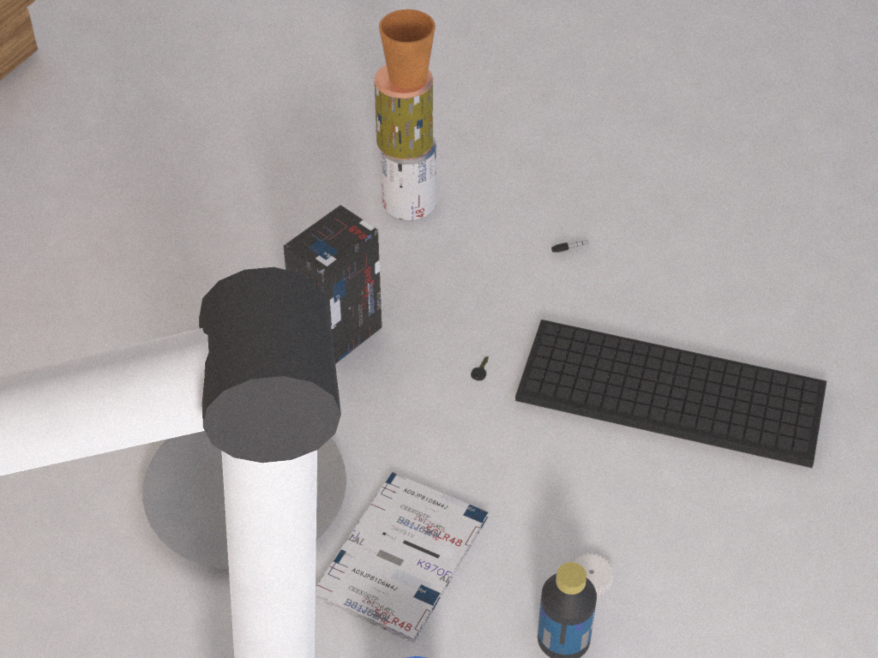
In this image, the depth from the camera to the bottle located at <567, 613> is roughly one hundred fifty-four centimetres.
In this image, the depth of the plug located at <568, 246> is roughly two hundred one centimetres.
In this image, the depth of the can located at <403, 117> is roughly one hundred ninety-one centimetres.
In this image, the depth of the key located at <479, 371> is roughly one hundred eighty-seven centimetres.
